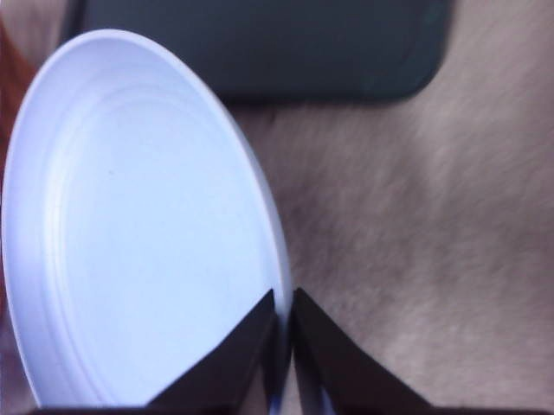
Operator: The plate at (131, 233) is how far from the tray at (259, 47)? Use mm.
Robot: 120
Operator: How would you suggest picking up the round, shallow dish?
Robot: Grip it gently by the rim.
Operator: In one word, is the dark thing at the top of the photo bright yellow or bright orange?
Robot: Neither
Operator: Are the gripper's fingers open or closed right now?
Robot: The gripper looks closed, with its dark fingertips meeting at the dish's rim.
Operator: Give the depth of the tray at (259, 47) relative to the camera. Use mm.
Robot: 216
